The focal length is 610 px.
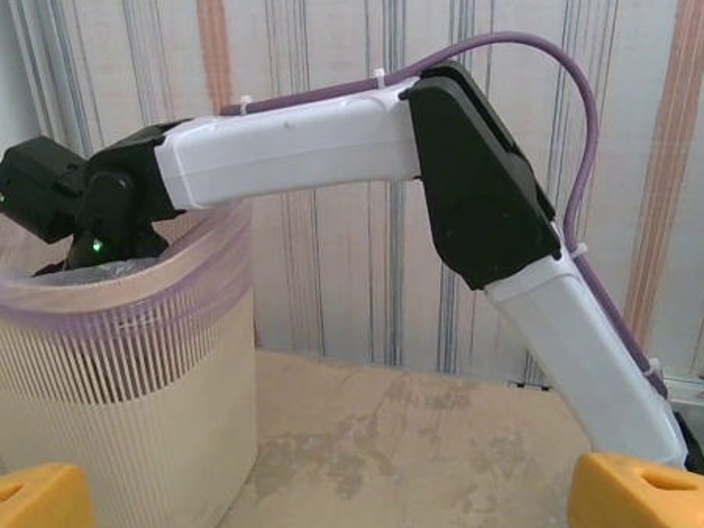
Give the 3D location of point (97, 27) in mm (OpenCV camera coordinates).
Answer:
(-331, -308, 769)

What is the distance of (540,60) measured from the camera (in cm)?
65.9

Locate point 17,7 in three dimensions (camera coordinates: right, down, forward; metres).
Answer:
(-0.434, -0.334, 0.760)

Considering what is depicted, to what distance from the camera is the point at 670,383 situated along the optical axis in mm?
751

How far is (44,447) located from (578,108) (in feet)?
2.020

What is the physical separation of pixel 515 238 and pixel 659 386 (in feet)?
0.607

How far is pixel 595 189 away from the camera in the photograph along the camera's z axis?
2.305ft

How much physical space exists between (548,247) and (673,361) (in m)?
0.499

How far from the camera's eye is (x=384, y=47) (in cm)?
69.3

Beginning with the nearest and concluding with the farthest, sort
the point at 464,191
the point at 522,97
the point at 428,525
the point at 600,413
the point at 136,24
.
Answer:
the point at 464,191 → the point at 600,413 → the point at 428,525 → the point at 522,97 → the point at 136,24

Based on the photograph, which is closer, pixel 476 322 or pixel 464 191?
pixel 464 191

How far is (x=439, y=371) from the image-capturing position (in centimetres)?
86.5

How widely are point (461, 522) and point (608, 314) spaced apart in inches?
10.71

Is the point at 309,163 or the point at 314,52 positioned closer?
the point at 309,163

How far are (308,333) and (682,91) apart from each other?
1.823 feet

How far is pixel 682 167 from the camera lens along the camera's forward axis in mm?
669

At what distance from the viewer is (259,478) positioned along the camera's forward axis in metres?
0.632

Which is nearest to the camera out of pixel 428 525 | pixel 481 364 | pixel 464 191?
pixel 464 191

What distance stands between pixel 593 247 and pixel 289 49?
1.413 ft

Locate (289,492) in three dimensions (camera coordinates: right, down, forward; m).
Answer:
(-0.064, 0.232, 0.616)

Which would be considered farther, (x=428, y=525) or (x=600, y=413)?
(x=428, y=525)

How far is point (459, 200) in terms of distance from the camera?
1.193 feet

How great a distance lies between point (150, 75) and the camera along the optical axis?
782mm
